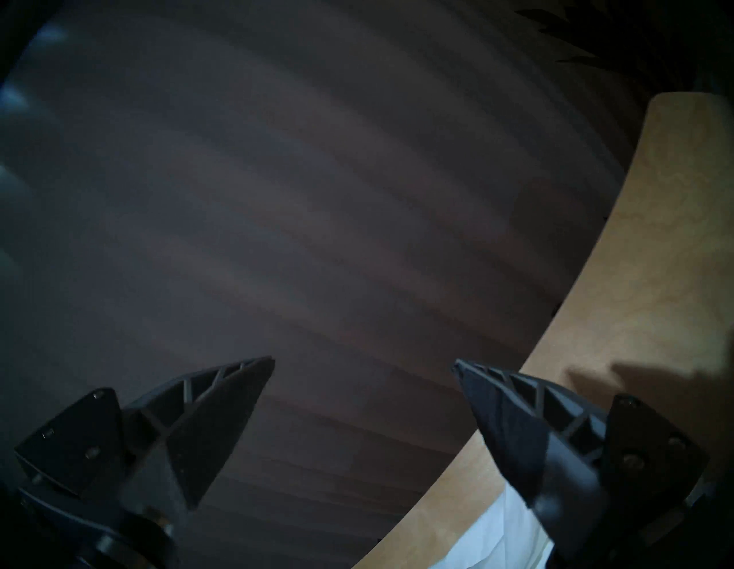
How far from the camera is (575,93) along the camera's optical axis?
0.694m

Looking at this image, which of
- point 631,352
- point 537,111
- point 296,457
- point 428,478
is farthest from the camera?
point 428,478

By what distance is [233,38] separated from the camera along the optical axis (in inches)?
20.84

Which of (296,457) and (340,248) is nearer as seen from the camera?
(340,248)

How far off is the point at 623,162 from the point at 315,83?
1056 mm

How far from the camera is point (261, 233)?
65.8 cm

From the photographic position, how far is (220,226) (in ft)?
2.087

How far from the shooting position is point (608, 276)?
225 millimetres

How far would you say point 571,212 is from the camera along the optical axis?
2.649ft

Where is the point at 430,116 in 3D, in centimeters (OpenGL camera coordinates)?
(16.6, 40.7, -65.2)

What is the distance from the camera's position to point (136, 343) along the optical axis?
26.44 inches

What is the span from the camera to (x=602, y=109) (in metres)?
0.725

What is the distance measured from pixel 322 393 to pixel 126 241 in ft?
2.169

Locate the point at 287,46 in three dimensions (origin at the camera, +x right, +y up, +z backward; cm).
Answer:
(-17.1, 53.6, -55.7)

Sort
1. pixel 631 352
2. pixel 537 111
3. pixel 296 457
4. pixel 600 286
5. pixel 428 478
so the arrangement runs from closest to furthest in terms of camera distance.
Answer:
pixel 631 352 → pixel 600 286 → pixel 537 111 → pixel 296 457 → pixel 428 478

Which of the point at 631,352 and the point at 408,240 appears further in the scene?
the point at 408,240

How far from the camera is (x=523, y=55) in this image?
0.638m

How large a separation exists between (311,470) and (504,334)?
2.645ft

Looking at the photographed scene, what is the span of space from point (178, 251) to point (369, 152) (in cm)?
51.5

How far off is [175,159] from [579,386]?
2.641ft

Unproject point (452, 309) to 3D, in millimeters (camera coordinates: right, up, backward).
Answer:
(267, -83, -824)

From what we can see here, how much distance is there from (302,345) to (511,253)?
66.4cm

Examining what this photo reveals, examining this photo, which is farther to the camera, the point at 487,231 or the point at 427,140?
the point at 487,231
